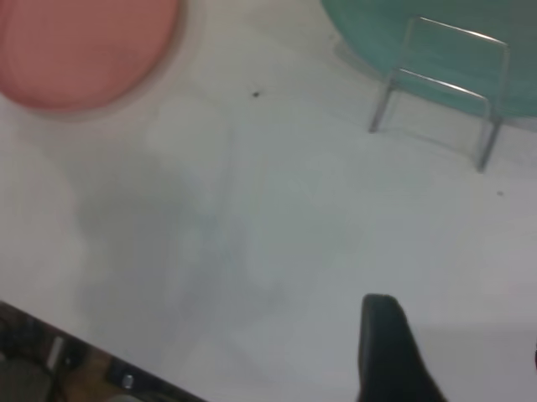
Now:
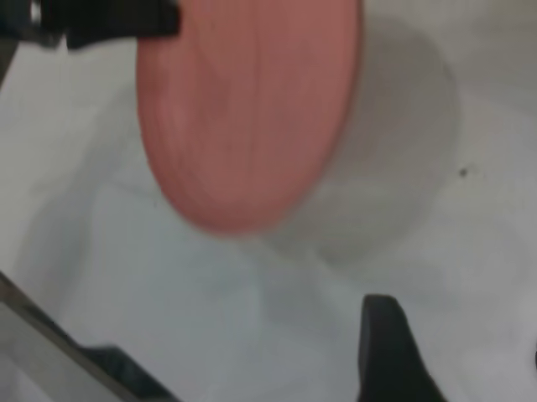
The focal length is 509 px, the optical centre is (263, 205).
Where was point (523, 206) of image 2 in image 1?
[296, 120]
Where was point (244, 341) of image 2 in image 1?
[68, 240]
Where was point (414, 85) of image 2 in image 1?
[221, 26]
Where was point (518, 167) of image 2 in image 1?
[294, 93]
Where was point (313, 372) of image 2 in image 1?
[135, 257]
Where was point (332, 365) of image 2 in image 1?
[152, 249]
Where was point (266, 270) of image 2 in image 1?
[90, 177]
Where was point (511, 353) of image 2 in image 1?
[286, 222]
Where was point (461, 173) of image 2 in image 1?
[253, 95]
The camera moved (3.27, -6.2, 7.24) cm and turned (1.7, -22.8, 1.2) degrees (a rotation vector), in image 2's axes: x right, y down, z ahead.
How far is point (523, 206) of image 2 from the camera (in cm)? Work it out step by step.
In image 1: (296, 120)
Lens distortion: small
Corrected for the turn = (296, 120) rotated by (-1.7, 22.8, -1.2) degrees = (514, 124)
Shift in y = 124 - 206 = -82 px
Pixels from centre = 124 - 205 = -81 px
Depth = (focal length · move down - pixels from centre · move ahead) / shift = (509 · (-6.2) - (-81) · 7.24) / (-82) = (-3155.8 - (-586.44)) / (-82) = -2569.36 / (-82) = 31.3 cm
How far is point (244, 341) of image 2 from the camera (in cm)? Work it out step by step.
In image 1: (68, 240)
Lens distortion: small
Corrected for the turn = (68, 240) rotated by (-1.7, 22.8, -1.2) degrees = (280, 254)
Shift in y = 254 - 341 = -87 px
Pixels from centre = 254 - 205 = 49 px
Depth = (focal length · move down - pixels from centre · move ahead) / shift = (509 · (-6.2) - 49 · 7.24) / (-87) = (-3155.8 - 354.76) / (-87) = -3510.56 / (-87) = 40.4 cm
